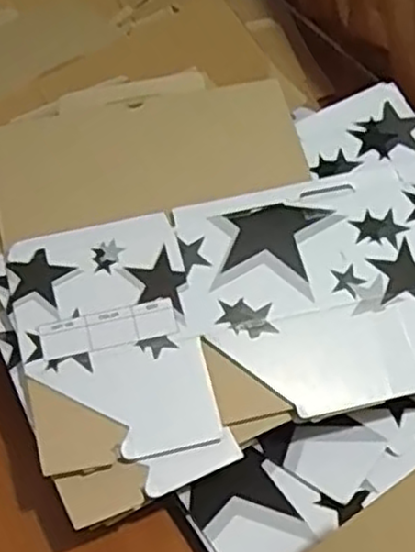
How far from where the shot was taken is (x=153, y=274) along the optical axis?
590 mm

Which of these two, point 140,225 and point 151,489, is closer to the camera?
point 151,489

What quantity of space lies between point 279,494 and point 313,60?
68.9 centimetres

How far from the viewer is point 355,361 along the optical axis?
0.57 metres

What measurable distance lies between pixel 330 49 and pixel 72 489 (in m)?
0.77

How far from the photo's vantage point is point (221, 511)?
0.56m

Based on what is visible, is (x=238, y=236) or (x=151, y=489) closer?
(x=151, y=489)

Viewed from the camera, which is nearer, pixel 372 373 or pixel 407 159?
pixel 372 373

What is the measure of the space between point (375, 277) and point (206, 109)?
22.6cm

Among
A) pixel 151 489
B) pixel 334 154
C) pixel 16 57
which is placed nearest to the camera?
pixel 151 489

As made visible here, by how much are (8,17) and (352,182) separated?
451 mm

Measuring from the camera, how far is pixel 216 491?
22.49 inches

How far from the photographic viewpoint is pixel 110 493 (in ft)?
1.71

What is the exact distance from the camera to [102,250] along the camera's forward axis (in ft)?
1.94

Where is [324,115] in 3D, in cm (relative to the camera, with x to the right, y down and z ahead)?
(10.8, -14.7, 67.9)

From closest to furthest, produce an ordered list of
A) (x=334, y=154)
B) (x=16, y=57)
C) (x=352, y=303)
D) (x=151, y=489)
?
(x=151, y=489) → (x=352, y=303) → (x=334, y=154) → (x=16, y=57)

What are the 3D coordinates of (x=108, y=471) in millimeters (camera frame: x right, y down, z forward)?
(-75, 149, 529)

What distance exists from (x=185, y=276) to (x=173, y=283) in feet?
0.04

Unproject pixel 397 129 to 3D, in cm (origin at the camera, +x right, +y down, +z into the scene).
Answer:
(17.4, -13.3, 67.6)

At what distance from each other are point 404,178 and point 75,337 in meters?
0.32

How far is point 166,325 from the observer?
57.0cm

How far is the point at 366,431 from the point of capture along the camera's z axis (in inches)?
23.93

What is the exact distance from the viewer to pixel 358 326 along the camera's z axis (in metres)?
0.58
